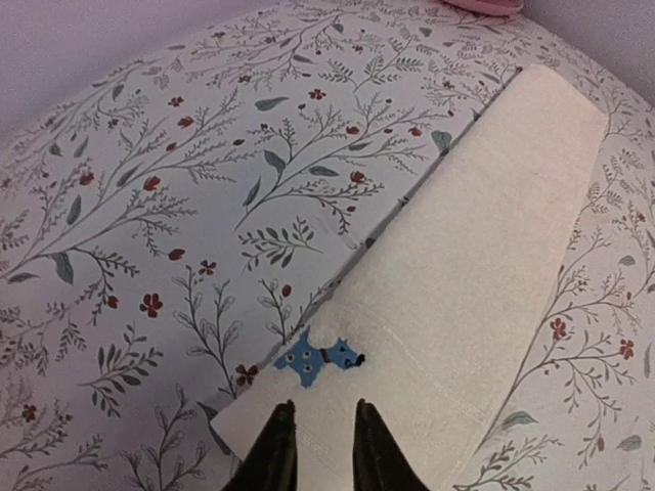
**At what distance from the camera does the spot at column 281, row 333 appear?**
roughly 0.201 meters

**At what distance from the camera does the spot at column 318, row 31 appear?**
roughly 0.385 meters

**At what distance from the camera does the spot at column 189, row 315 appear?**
roughly 0.205 meters

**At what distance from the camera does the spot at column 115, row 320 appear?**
roughly 0.200 meters

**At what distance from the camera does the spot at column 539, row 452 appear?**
roughly 0.160 meters

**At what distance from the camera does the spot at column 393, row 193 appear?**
roughly 0.256 meters

